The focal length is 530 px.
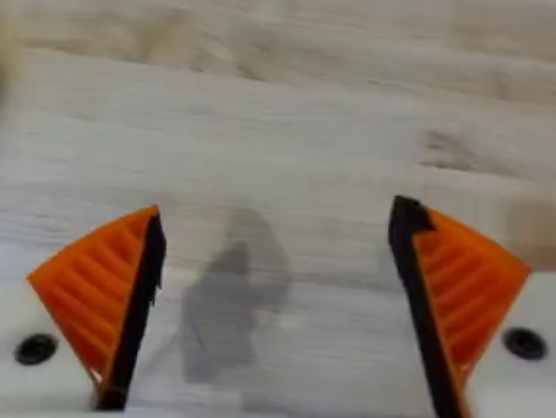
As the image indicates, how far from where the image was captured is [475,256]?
178 mm

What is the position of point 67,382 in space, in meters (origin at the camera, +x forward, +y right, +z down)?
(0.130, -0.052, 0.043)

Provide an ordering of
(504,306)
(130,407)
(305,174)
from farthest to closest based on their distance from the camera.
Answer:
(305,174)
(130,407)
(504,306)

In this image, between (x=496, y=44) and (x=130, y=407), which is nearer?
(x=130, y=407)

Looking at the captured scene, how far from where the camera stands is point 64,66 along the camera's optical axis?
37.2cm

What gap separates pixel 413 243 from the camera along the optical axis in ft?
0.605

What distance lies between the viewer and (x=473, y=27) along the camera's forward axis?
40.1 cm

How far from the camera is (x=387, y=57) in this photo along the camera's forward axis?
39.2 cm

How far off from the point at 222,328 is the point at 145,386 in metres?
0.060

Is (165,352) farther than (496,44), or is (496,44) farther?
(496,44)

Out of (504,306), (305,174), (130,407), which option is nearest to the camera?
(504,306)

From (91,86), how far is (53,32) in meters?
0.050

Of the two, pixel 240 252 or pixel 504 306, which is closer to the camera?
pixel 504 306

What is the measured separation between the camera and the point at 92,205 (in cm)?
35.4

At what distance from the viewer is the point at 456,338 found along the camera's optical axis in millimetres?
156

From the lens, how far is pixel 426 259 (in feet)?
0.589

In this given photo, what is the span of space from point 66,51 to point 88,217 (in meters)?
0.120

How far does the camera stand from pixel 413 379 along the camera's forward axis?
0.348m

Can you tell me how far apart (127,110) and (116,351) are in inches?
9.97

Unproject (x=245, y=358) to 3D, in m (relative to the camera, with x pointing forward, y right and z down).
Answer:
(0.342, -0.021, 0.096)

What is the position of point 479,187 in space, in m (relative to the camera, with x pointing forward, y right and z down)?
(0.377, 0.141, -0.015)

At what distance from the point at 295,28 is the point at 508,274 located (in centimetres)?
27.4

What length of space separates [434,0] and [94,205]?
0.944ft
